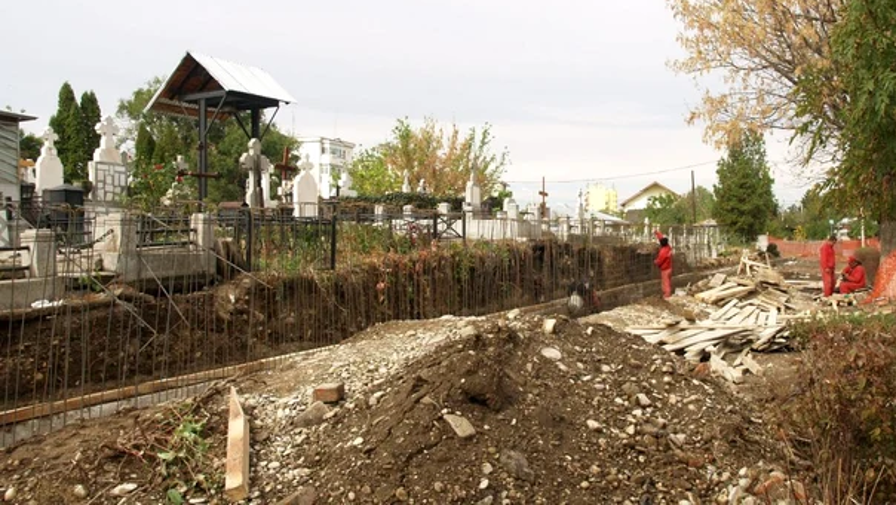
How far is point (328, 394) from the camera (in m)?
5.988
